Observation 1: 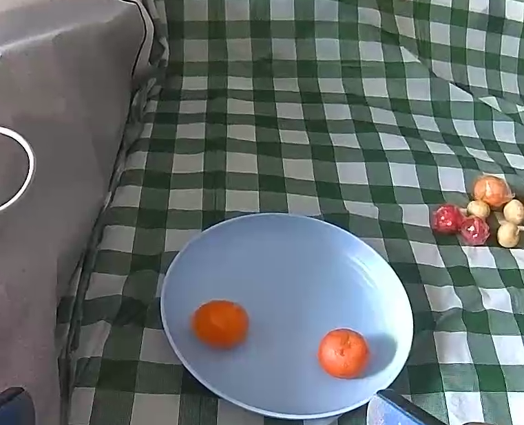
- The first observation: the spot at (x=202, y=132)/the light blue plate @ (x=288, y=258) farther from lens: the spot at (x=202, y=132)
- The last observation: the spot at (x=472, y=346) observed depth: 394 mm
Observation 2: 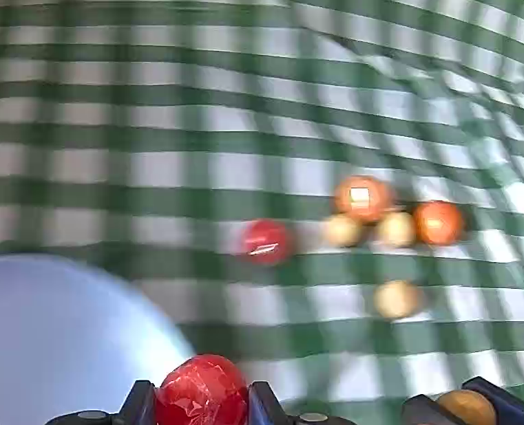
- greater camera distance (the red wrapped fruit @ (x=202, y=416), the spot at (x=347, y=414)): the spot at (x=347, y=414)
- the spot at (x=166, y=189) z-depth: 364 mm
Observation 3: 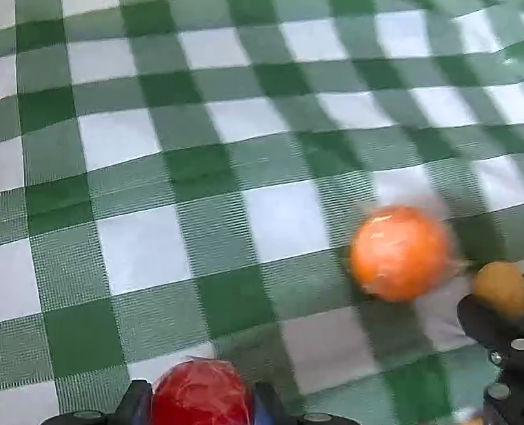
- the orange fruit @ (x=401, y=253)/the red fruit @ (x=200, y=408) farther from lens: the orange fruit
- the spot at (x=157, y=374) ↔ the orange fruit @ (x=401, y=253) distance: 99 mm
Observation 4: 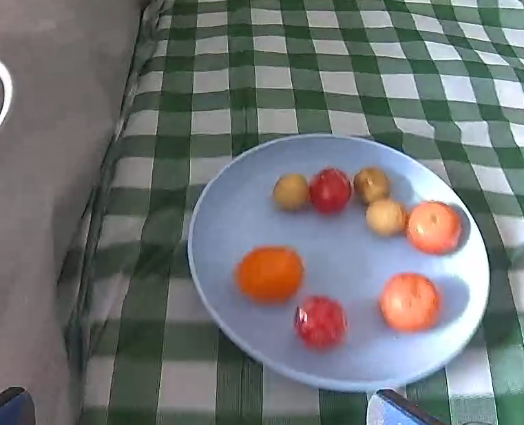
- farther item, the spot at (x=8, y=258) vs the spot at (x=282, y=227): the spot at (x=282, y=227)
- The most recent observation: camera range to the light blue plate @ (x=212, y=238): 319 mm
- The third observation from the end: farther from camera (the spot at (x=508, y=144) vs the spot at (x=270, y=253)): the spot at (x=508, y=144)
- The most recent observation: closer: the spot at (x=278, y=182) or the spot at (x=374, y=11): the spot at (x=278, y=182)
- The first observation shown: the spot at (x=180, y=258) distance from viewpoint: 398 mm
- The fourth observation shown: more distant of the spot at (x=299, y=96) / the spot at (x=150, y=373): the spot at (x=299, y=96)
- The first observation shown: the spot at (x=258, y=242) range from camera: 437 mm
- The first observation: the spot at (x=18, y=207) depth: 290 mm
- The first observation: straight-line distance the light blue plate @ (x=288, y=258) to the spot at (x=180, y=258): 93 mm
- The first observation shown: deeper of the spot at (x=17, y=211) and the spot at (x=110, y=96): the spot at (x=110, y=96)
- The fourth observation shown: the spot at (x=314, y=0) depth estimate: 548 mm
